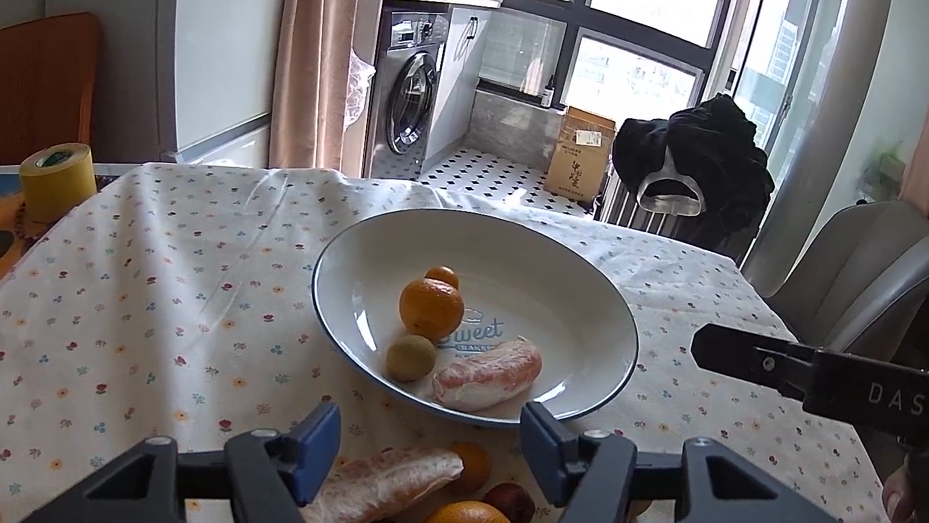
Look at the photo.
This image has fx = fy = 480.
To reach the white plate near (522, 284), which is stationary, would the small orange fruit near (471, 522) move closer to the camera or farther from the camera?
Farther.
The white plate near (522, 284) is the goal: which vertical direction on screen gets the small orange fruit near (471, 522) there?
Up.
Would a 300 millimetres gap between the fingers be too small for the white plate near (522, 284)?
No.
